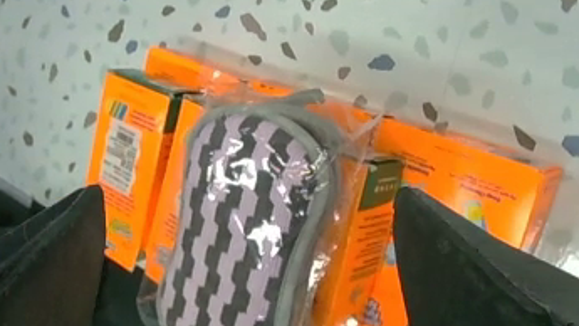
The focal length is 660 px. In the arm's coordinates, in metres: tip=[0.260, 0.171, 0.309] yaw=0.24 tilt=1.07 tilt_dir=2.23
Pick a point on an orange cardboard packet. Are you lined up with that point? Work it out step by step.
Orange cardboard packet: at (492, 187)
Spot straight below the gripper: (537, 175)
Error right in the image ≈ -0.023 m
Error up in the image ≈ -0.007 m
Image right, in the arm's axes = (cos(yaw), sin(yaw)) = (cos(0.24), sin(0.24)) = (0.971, 0.238)
Image up, in the arm's axes = (-sin(yaw), cos(yaw)) = (-0.238, 0.971)
Move = error right × image right + error up × image up = -0.023 × (0.971, 0.238) + (-0.007) × (-0.238, 0.971) = (-0.021, -0.012) m
Target = tip + move = (0.260, 0.171) + (-0.021, -0.012) = (0.239, 0.159) m
Length of the move = √((-0.021)² + (-0.012)²) = 0.024 m
Lined up (within 0.02 m)? 0.024 ≥ 0.02, so no
